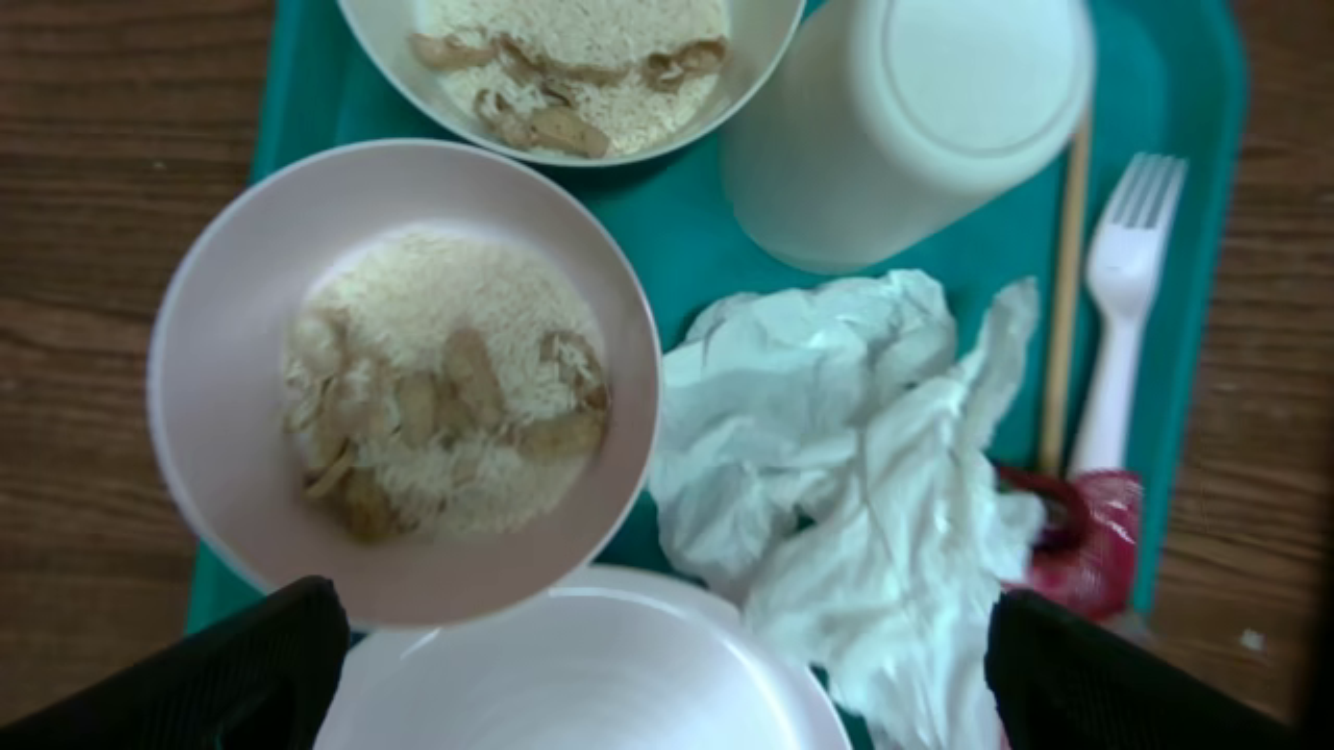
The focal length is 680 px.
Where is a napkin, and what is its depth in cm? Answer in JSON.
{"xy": [841, 519], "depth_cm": 18.9}
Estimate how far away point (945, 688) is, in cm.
18.0
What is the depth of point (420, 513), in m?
0.194
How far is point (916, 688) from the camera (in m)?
0.183
